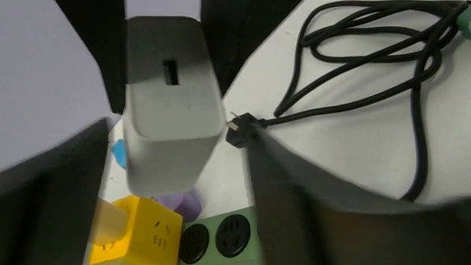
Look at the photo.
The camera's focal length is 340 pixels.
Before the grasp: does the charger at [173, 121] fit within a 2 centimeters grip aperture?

no

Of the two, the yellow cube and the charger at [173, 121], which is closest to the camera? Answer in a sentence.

Comparing the yellow cube with the charger at [173, 121], the nearer to the camera is the charger.

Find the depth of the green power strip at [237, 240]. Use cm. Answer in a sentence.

The distance between the camera and the green power strip at [237, 240] comes out to 28.3 centimeters.

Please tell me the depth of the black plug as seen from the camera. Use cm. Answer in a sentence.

The z-distance from the camera to the black plug is 38.2 centimeters.

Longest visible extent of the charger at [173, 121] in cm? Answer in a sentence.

Measured end to end, the charger at [173, 121] is approximately 7.0 centimeters.

